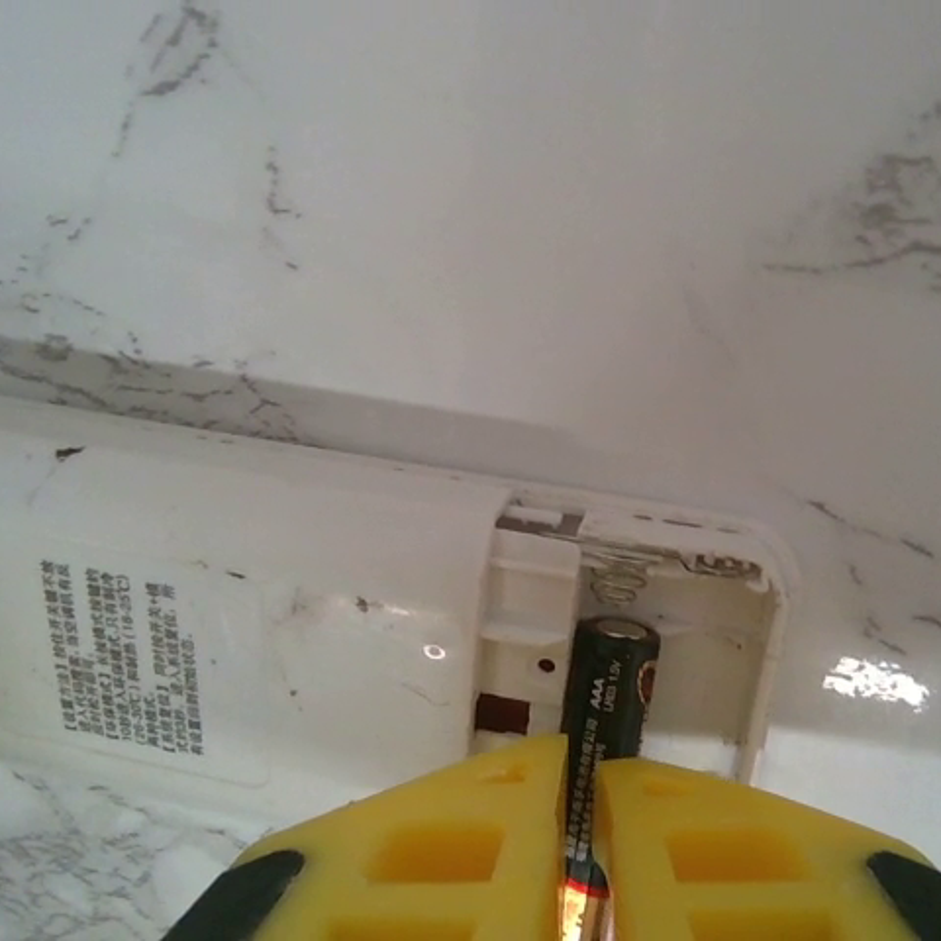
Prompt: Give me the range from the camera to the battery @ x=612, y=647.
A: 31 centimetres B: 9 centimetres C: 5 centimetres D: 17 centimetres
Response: B

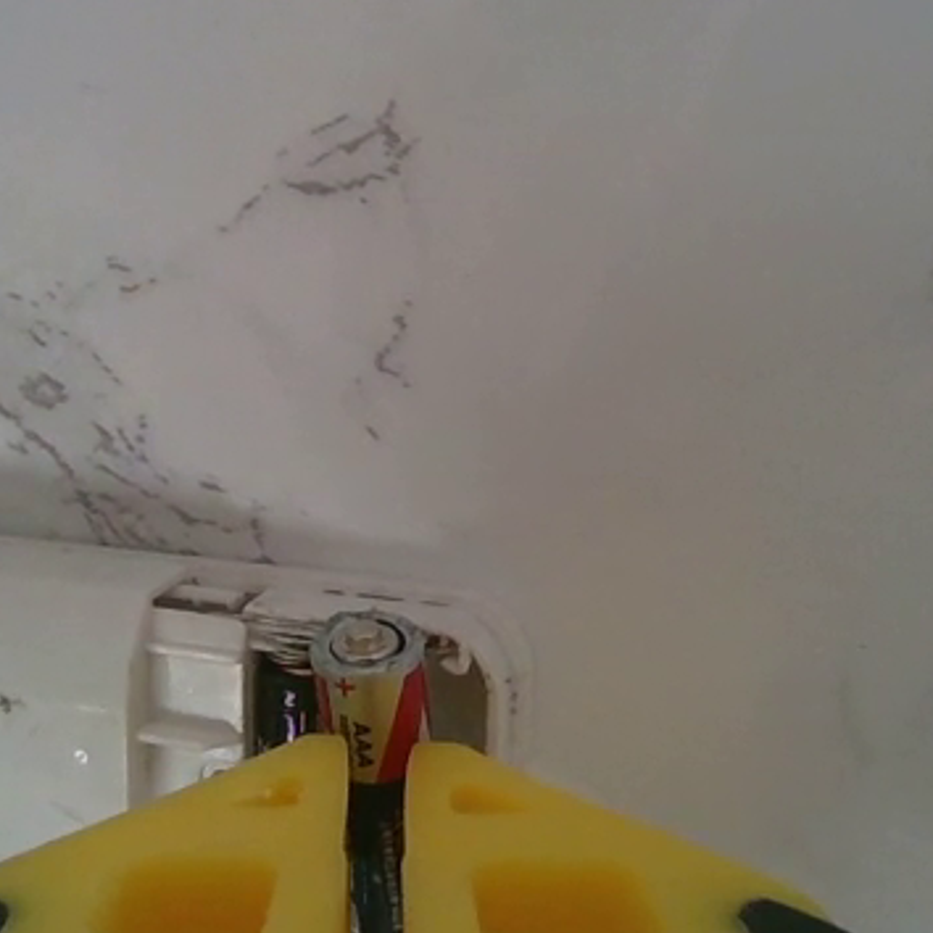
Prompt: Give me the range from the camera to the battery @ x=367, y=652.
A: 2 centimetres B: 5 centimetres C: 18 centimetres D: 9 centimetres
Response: D

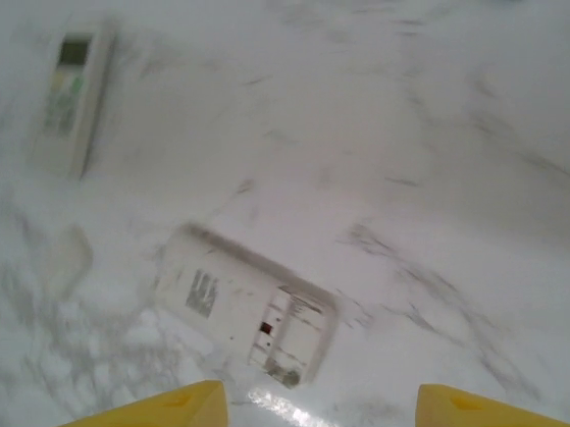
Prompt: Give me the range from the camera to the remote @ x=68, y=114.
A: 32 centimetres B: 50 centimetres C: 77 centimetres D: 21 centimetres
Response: A

